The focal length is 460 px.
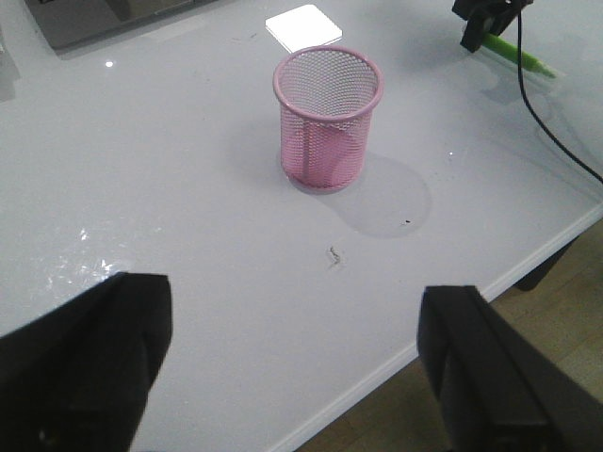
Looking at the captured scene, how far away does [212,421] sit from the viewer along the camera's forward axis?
1.055 ft

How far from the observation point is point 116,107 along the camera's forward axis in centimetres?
49.0

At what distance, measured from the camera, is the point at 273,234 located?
40.5cm

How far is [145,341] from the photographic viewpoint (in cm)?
9.0

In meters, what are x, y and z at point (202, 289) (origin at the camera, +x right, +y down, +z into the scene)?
(-0.081, 0.069, 0.376)

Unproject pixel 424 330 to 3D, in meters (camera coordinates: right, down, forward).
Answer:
(0.027, 0.028, 0.104)

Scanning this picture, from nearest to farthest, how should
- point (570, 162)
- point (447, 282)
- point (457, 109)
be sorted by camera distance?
point (447, 282) < point (570, 162) < point (457, 109)

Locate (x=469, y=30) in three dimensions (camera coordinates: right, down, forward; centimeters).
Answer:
(18.4, -19.2, 51.2)

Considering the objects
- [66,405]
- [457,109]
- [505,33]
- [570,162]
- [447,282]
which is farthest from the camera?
[505,33]

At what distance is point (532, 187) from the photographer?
1.432 ft

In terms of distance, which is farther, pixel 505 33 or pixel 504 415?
pixel 505 33

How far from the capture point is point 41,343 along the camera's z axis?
77 millimetres

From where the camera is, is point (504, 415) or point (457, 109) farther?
point (457, 109)

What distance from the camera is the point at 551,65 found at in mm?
534

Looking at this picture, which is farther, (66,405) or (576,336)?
(576,336)

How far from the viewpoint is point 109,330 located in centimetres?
8.6

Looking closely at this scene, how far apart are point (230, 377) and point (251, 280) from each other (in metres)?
0.077

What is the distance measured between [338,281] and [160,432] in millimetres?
169

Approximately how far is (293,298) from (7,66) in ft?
1.402

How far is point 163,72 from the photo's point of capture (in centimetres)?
52.0

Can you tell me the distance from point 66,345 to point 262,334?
0.942 feet

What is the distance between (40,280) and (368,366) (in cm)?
27.1

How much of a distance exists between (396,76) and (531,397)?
1.591 ft
